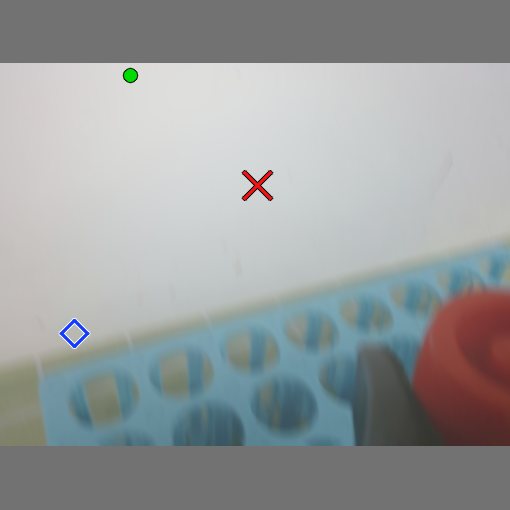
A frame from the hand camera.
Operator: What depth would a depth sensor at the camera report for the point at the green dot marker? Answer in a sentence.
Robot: From the viewpoint of this photo, the point at the green dot marker is 9.2 inches away.
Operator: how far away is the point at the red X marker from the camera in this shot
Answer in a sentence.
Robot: In camera coordinates, the point at the red X marker has a depth of 11.9 inches.
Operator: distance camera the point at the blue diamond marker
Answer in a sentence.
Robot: Looking through the camera, the point at the blue diamond marker is about 12.2 inches away.
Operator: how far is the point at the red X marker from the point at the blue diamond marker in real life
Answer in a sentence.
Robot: The estimated distance from the point at the red X marker to the point at the blue diamond marker is 5.8 inches.
